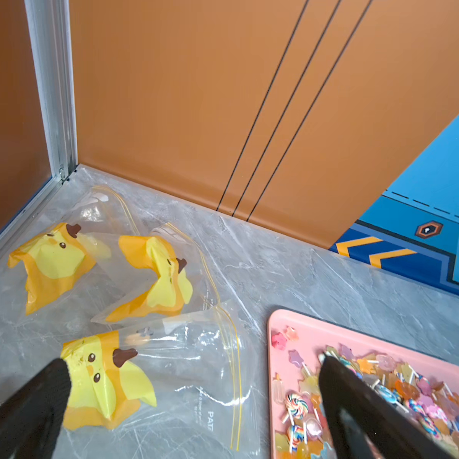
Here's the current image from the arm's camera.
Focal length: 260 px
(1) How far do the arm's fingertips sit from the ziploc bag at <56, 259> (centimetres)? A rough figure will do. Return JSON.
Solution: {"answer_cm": 24}
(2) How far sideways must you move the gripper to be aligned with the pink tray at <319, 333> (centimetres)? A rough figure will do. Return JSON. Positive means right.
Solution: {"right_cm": 20}
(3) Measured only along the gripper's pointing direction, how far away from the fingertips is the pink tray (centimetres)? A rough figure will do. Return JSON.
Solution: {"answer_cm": 24}
